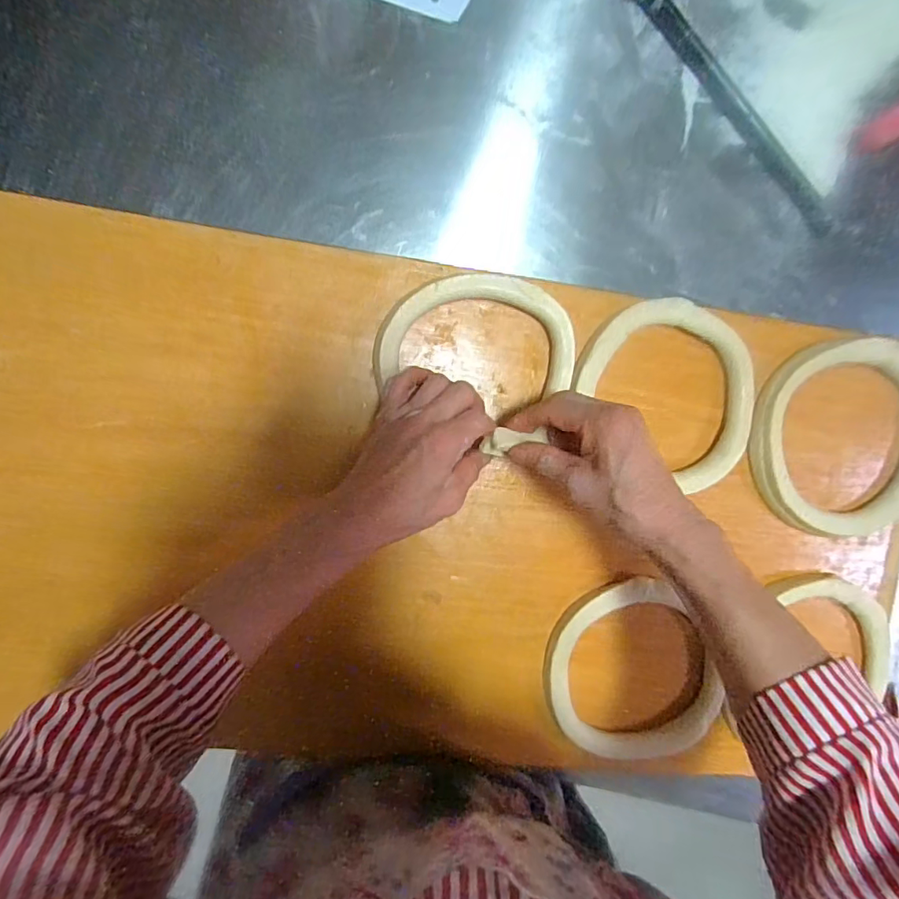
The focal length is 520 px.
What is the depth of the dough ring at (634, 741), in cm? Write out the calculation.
Opposite edges: (636, 576), (636, 762)
Actual size ≈ 15.5 cm
Size in the image = 762 − 576 = 186 px
Distance = focal length × actual size / size in the image = 520 × 15.5 / 186 = 43.3 cm
